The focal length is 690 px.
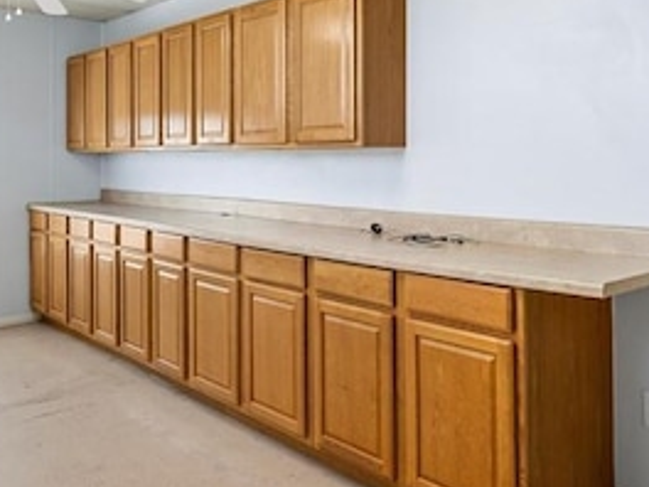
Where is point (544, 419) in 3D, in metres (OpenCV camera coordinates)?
(0.68, 0.53, 2.30)

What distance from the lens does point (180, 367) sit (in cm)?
371

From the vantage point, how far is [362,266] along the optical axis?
8.69 ft

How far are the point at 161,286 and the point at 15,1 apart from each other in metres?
2.57

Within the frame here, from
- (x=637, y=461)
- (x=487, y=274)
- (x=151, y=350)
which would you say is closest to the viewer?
(x=487, y=274)

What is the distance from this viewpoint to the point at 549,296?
7.43 ft

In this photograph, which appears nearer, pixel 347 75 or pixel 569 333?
pixel 569 333

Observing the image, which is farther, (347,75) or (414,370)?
(347,75)

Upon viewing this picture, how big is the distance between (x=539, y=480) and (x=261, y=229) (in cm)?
175

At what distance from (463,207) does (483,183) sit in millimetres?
145

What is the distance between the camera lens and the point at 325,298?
2833 millimetres

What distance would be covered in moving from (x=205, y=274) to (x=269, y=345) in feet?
1.90

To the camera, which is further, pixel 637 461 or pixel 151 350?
pixel 151 350

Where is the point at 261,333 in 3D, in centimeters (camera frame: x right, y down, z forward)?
(-29, 39, 315)

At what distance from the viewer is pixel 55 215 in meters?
4.90

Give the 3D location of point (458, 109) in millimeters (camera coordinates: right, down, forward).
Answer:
(580, -599, 3019)

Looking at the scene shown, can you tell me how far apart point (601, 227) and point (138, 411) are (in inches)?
92.3

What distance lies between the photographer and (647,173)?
250 cm

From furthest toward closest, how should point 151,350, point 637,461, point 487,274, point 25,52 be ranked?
point 25,52 > point 151,350 > point 637,461 > point 487,274

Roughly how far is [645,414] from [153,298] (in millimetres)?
2470

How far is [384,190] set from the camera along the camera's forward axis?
3401 millimetres

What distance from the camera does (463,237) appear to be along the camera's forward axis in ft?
9.99

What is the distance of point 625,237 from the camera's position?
255 cm
